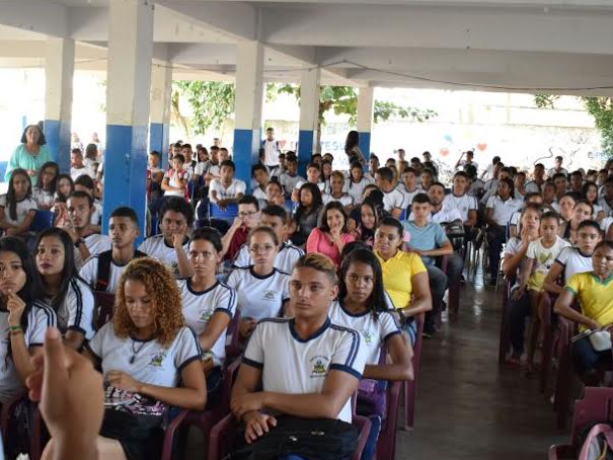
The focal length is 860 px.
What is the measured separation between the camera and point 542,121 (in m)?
27.7

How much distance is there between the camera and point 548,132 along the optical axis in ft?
89.7

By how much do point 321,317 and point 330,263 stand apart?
0.25m

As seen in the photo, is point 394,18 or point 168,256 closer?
point 168,256

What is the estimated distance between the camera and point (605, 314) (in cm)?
505

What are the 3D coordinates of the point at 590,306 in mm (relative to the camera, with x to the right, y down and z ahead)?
(1639, 440, 5107)

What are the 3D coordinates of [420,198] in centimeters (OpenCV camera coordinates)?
(94, -26, 714)

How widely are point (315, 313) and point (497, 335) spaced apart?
4.22 m

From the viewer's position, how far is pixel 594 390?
11.1ft

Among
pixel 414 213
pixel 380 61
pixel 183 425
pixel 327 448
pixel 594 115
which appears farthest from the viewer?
pixel 594 115

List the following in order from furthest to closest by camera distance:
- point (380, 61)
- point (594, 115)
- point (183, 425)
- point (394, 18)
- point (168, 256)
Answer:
1. point (594, 115)
2. point (380, 61)
3. point (394, 18)
4. point (168, 256)
5. point (183, 425)

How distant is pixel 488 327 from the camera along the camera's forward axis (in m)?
7.55

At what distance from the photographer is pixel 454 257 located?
301 inches

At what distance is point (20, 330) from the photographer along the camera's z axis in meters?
3.50

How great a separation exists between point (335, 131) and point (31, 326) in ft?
79.9

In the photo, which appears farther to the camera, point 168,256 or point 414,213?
point 414,213

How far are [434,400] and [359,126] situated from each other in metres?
13.9

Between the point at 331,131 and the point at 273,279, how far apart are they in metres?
22.8

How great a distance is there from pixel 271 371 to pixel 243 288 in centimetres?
156

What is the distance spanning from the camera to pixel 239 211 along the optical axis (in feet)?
21.4

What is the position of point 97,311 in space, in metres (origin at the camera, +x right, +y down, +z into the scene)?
(-1.07, 0.42, 4.36)

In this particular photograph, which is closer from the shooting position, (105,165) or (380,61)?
(105,165)

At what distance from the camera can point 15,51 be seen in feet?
49.7
